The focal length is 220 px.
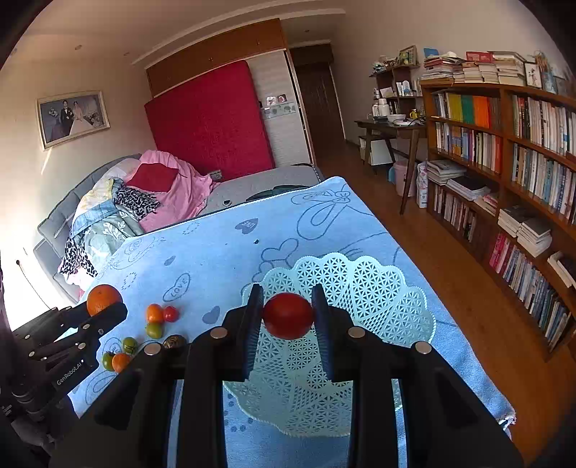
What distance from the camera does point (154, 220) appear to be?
1264mm

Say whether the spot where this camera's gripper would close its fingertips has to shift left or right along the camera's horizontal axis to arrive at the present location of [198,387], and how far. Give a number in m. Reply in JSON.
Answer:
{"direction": "left", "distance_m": 0.027}

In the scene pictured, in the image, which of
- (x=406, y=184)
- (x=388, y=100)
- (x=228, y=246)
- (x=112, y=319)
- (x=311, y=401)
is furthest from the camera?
(x=388, y=100)

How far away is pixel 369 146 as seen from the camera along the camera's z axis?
2.51 metres

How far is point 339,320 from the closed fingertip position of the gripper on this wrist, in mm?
48

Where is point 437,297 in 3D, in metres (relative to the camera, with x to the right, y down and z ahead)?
(0.208, 0.084, 0.243)

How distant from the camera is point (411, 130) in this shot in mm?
1375

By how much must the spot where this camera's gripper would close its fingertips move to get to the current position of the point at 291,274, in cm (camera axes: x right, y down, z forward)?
(0.6, 1.3, 15.5)

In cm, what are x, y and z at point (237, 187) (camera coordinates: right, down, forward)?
(-47.0, -47.1, 209.0)

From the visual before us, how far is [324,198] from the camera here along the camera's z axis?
56.4 centimetres

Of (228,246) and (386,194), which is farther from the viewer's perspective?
(386,194)

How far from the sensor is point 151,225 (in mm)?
1219

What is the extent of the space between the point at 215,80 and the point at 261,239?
124.47 inches

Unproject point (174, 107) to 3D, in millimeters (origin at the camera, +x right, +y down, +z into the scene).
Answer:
(-1716, -1991, 2681)

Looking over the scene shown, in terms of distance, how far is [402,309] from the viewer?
0.643ft

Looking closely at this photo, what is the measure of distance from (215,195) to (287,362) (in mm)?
2018

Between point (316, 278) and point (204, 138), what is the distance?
3.25 m

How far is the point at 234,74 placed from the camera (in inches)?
96.04

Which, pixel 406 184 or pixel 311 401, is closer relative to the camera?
pixel 311 401

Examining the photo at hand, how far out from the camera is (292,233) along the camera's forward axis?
463mm

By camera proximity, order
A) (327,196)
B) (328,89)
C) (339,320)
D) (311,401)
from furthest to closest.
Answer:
(328,89) > (327,196) > (311,401) > (339,320)

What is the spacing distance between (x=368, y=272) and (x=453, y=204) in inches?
63.66

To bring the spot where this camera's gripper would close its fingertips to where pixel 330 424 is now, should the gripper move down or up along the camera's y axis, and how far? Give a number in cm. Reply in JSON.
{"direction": "down", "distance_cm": 12.6}

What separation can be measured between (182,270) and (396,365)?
47.3 cm

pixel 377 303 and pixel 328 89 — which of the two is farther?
pixel 328 89

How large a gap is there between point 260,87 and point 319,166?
1.61 metres

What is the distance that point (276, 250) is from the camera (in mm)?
428
